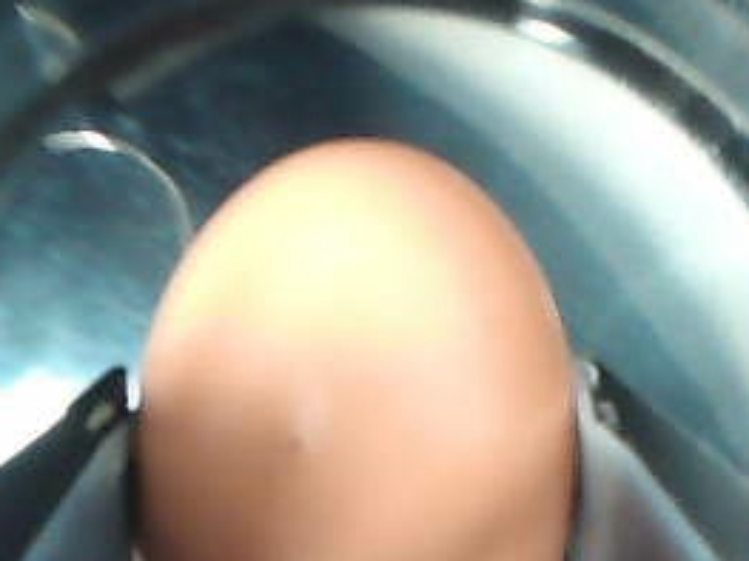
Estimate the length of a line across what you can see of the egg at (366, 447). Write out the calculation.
True size ≈ 3.8 cm
Opposite edges: (135, 447), (573, 447)
Apparent size = 573 - 135 = 438 px
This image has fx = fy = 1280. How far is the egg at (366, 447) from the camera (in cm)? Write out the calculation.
Depth = focal length * true size / apparent size = 1280 * 3.8 / 438 = 11.1 cm
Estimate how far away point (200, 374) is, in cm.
11.0
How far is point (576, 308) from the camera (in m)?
0.184
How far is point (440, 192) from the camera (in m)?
0.125
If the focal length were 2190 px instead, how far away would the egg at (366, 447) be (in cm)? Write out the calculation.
Depth = focal length * true size / apparent size = 2190 * 3.8 / 438 = 19.0 cm
